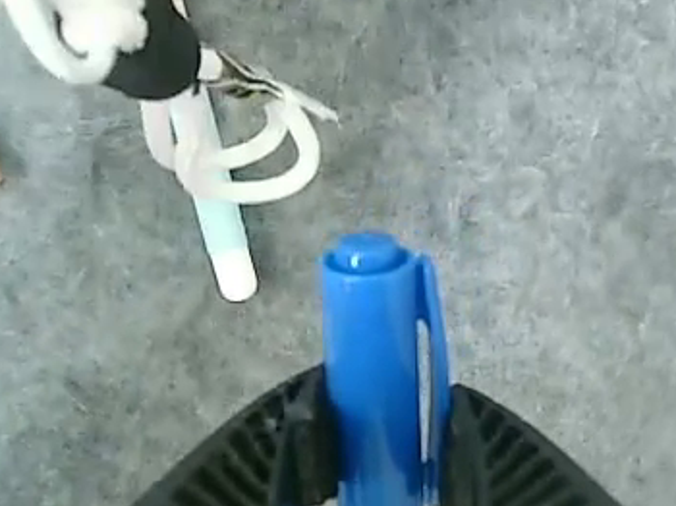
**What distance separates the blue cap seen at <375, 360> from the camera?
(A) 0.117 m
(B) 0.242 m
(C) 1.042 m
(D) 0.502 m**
(A)

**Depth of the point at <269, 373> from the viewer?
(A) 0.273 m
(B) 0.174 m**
(A)

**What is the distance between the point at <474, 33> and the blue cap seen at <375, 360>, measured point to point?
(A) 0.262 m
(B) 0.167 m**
(B)

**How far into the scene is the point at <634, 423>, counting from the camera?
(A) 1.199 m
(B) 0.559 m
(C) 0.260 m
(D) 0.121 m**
(C)

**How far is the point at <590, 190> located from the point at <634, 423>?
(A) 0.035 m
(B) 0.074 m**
(B)

